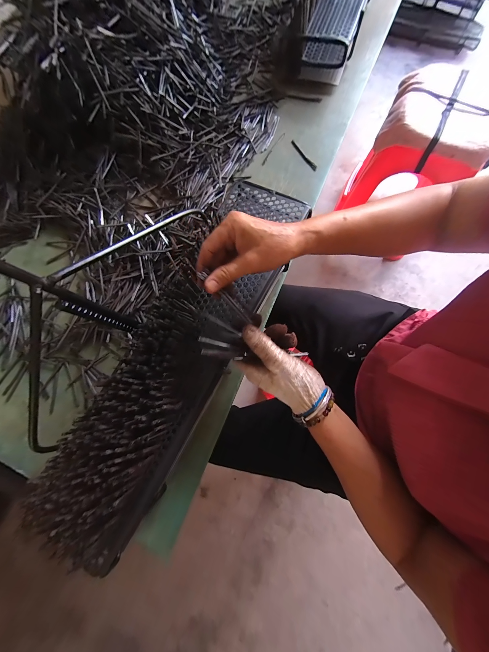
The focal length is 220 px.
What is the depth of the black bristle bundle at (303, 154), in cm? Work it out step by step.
Opposite edges: (291, 141), (316, 170)
Physical size ≈ 8.4 cm
Size in the image = √((316 - 291)² + (170 - 141)²) = 38 px
Distance from the camera = focal length × physical size / size in the image = 220 × 8.4 / 38 = 48.6 cm
